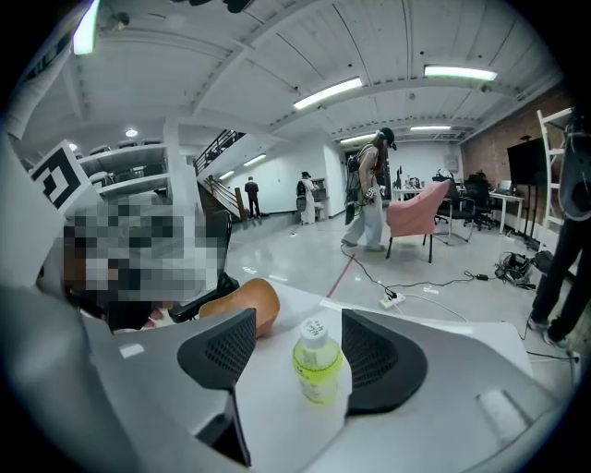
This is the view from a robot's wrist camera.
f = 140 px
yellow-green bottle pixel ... (x=318, y=365)
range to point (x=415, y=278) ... 3 feet
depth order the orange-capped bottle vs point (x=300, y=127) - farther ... no orange-capped bottle in this image
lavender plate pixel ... not in view
